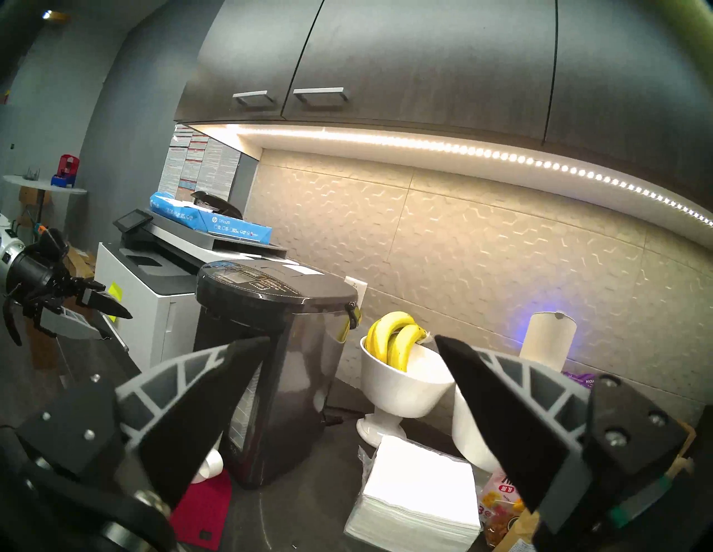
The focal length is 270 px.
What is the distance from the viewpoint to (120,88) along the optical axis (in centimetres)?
199.8

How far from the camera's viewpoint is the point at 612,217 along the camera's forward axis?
0.528 meters

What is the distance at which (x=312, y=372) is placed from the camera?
41.3 cm

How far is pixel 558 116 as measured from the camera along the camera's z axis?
12.01 inches

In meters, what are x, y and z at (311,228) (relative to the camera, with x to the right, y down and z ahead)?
(-0.138, -0.140, 0.895)

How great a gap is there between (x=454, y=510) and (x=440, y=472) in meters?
0.080

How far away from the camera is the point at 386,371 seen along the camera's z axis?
505 millimetres

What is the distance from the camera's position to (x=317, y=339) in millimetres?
394

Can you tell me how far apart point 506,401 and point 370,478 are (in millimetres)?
399

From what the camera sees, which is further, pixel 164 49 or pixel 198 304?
pixel 164 49

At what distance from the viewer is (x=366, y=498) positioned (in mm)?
331

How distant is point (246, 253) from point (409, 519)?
0.636m

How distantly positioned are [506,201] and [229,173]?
3.457ft

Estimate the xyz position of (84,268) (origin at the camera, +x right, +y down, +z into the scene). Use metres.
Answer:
(-1.783, -0.010, 1.498)

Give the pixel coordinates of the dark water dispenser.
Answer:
(266, 369)

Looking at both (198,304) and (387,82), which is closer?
(387,82)

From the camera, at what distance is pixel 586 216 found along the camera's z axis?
0.557 m

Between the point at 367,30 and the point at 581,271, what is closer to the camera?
the point at 367,30
